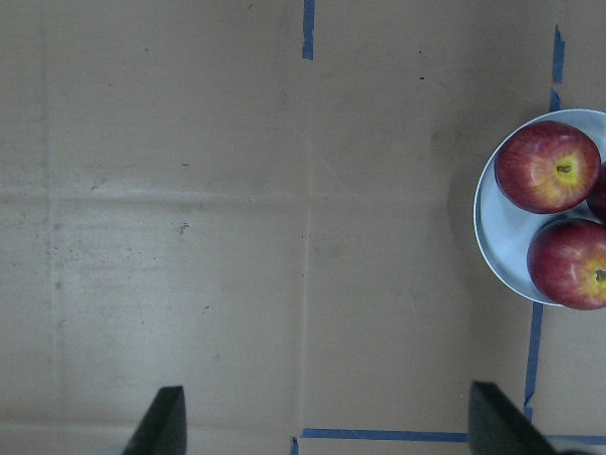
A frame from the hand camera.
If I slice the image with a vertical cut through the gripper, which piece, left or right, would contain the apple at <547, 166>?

right

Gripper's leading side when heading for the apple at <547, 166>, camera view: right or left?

right

